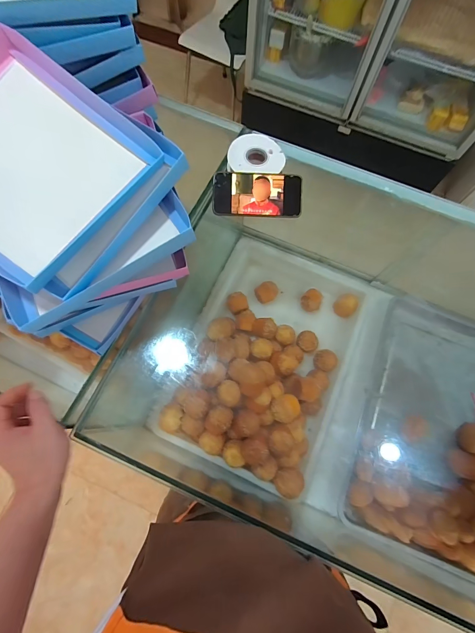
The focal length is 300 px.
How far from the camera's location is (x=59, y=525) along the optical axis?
1272 millimetres

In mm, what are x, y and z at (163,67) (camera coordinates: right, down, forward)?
(-518, -1741, 2104)

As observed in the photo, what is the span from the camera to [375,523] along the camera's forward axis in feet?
2.171

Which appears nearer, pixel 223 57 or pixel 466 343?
pixel 466 343

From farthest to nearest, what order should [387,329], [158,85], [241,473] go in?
1. [158,85]
2. [387,329]
3. [241,473]

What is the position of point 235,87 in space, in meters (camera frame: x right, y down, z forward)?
(-0.010, -1.273, 1.669)

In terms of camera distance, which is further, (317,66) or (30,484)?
(317,66)

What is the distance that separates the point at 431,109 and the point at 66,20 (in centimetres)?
166.5

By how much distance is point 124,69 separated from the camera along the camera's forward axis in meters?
0.445

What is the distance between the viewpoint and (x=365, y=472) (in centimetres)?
68.7

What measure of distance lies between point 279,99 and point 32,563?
1.963 meters

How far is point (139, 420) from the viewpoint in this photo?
29.26 inches

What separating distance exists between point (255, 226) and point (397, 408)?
1.106 meters

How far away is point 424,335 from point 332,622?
75.7 centimetres

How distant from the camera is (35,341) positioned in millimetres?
745

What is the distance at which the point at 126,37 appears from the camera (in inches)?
16.12

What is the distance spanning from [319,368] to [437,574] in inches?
18.67

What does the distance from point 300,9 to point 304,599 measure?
1.932 metres

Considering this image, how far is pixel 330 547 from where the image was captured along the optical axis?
65.5 centimetres

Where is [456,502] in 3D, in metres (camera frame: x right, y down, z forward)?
(0.487, 0.415, 0.670)

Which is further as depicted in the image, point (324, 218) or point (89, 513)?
point (324, 218)

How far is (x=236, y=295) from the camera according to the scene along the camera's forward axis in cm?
82.2

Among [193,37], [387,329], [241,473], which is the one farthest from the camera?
[193,37]
